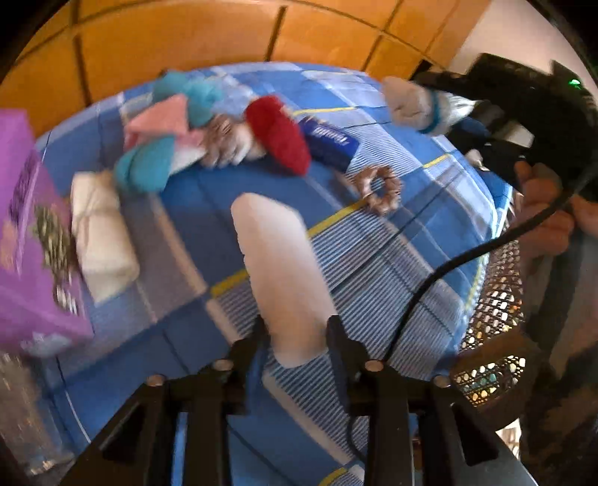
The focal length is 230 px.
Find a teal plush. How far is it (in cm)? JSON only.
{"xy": [202, 93], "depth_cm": 16.4}
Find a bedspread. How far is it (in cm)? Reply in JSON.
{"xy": [190, 304], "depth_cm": 13.5}
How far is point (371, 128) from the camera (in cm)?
29.8
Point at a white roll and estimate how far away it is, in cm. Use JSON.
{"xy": [289, 287], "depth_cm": 12.0}
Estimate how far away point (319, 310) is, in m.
0.122
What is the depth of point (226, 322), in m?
0.137
